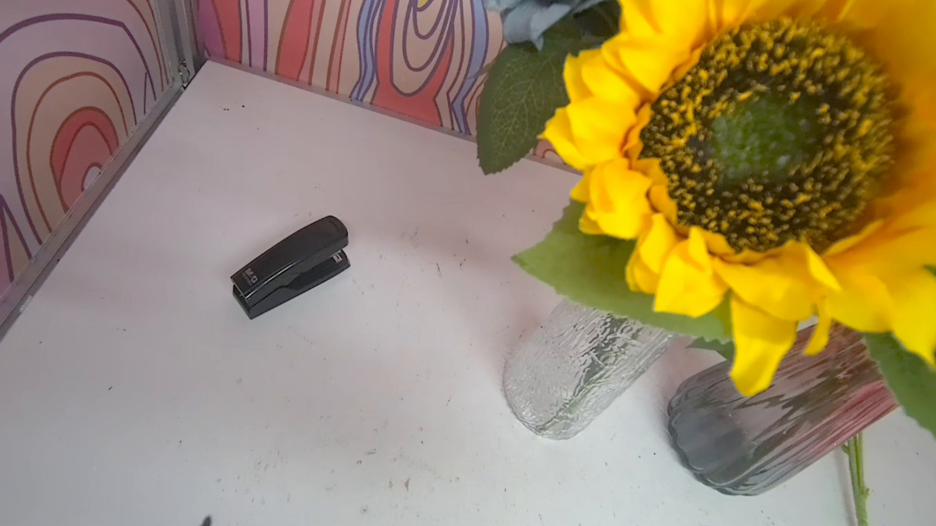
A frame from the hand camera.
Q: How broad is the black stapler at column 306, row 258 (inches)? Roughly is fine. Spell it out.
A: two inches
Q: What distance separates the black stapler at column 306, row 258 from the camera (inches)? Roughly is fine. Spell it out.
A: fifteen inches
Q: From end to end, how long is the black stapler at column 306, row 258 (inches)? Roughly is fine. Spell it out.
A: four inches
